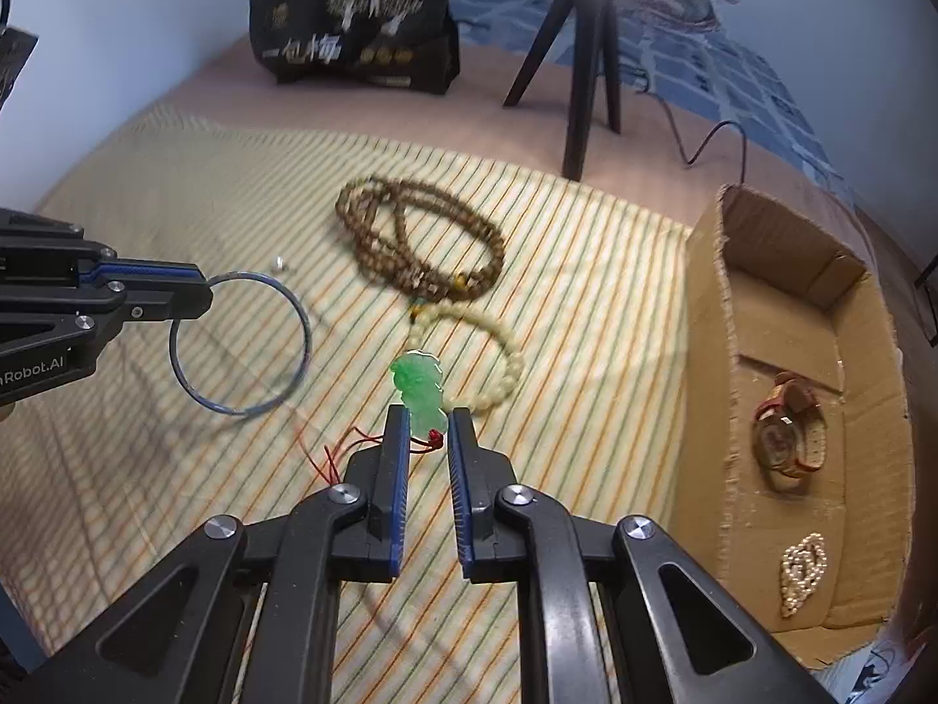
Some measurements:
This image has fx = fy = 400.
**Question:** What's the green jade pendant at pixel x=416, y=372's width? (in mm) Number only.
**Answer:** 14

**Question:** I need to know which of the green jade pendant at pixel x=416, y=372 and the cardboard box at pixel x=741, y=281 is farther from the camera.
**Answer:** cardboard box

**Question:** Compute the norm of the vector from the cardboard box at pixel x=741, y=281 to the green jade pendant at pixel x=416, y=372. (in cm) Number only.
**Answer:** 24.6

